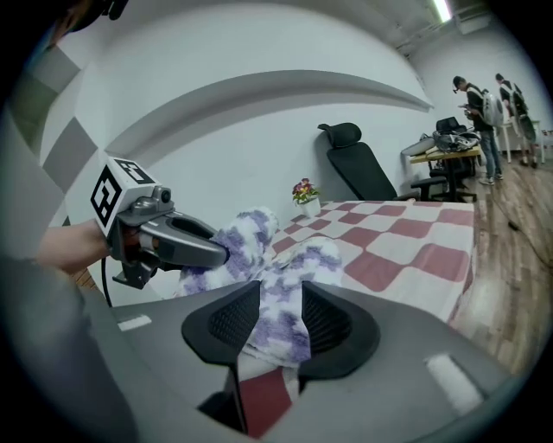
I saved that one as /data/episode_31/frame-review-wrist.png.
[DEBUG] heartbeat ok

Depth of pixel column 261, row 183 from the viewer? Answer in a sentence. I'd say 636 millimeters.
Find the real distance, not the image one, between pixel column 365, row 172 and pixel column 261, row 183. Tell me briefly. approx 580 millimeters
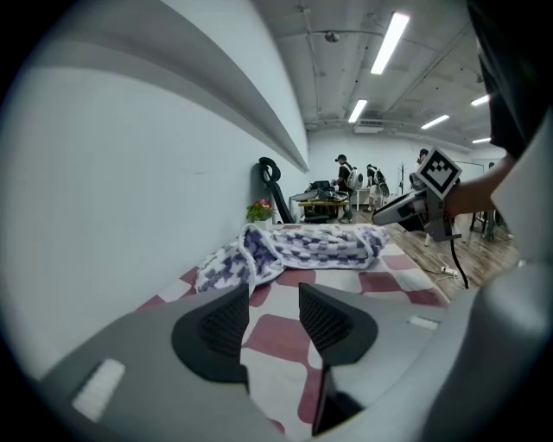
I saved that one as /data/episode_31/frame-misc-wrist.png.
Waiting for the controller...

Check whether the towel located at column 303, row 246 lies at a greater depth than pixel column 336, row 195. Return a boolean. false
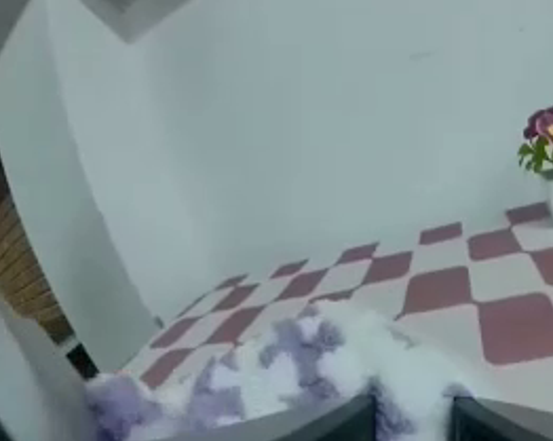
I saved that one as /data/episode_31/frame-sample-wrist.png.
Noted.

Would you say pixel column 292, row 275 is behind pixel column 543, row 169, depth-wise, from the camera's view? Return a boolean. true
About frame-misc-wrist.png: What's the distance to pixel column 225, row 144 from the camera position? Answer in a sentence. Pixel column 225, row 144 sits about 545 millimeters away.
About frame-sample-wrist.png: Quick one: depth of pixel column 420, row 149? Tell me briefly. Roughly 497 millimeters.
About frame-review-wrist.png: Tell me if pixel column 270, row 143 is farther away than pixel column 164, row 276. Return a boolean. true
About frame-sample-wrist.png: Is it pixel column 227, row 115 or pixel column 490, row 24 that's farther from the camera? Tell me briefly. Looks like pixel column 227, row 115.
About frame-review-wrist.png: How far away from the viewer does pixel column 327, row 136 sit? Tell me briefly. Around 715 millimeters.
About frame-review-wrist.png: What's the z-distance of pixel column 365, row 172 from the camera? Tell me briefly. 629 millimeters from the camera.
